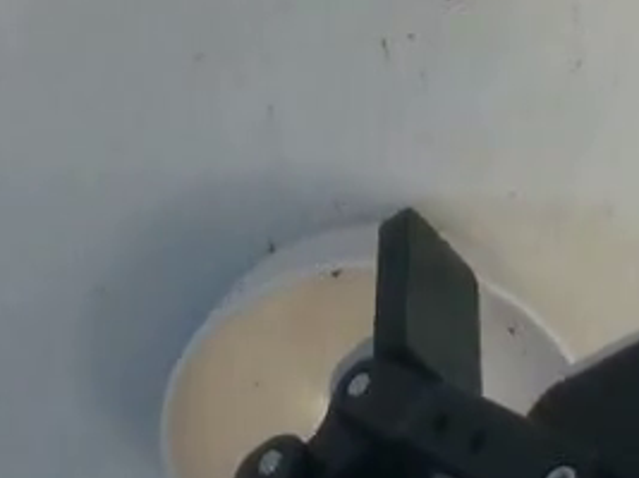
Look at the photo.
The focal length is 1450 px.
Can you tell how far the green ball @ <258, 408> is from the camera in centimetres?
I'd need a view that shows the green ball, and this one doesn't.
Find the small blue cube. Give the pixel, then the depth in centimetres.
I can't tell, because I don't see any small blue cube.
